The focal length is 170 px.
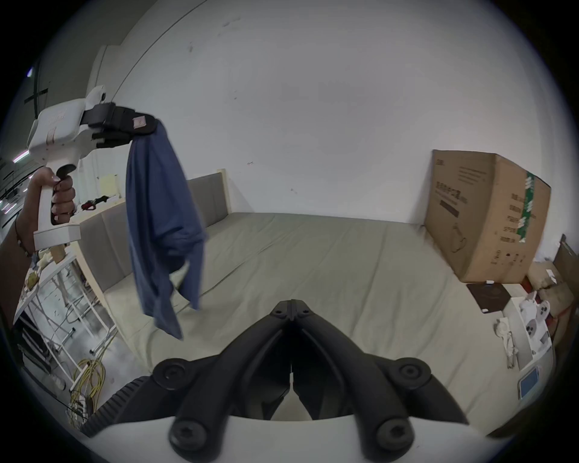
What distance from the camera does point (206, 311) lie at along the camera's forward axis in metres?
0.459

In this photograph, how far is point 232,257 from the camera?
29.27 inches

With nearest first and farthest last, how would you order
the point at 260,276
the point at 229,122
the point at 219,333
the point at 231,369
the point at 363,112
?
the point at 231,369
the point at 219,333
the point at 260,276
the point at 363,112
the point at 229,122

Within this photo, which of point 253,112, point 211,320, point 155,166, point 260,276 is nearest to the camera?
point 155,166

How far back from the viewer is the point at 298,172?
3.677ft

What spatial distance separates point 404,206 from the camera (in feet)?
3.113

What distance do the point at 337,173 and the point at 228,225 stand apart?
2.643ft

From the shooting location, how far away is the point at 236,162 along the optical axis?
1248 millimetres

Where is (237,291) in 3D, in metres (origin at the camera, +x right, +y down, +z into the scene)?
(-0.177, 0.205, 0.542)

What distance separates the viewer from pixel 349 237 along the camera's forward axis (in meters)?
0.842

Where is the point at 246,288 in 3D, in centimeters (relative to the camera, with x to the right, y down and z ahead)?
(-14.5, 19.6, 55.3)

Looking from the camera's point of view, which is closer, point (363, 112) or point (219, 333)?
point (219, 333)

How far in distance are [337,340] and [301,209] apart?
1179 millimetres

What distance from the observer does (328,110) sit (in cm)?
87.3

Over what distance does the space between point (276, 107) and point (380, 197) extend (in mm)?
922

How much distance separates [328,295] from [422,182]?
945 millimetres

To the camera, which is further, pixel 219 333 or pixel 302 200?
pixel 302 200

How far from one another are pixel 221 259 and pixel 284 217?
58.2cm

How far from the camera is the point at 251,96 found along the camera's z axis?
0.973 m

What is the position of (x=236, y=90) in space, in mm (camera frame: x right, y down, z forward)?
(-403, -1085, 979)

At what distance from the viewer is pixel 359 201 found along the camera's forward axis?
3.449 ft

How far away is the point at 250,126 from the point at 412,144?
3.633ft
